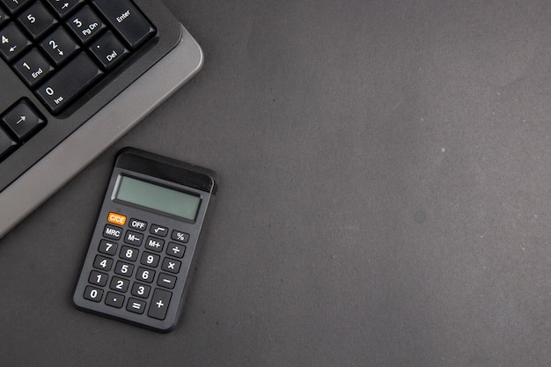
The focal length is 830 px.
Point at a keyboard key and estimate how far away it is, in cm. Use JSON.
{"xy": [69, 83], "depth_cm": 46.3}
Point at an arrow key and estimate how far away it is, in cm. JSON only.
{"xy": [59, 46], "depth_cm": 46.0}
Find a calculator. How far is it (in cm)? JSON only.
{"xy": [145, 241], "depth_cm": 47.4}
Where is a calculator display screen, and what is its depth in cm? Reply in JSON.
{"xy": [157, 197], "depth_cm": 48.2}
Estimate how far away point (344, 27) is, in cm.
50.3
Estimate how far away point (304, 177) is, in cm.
49.3
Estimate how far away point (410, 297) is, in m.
0.487
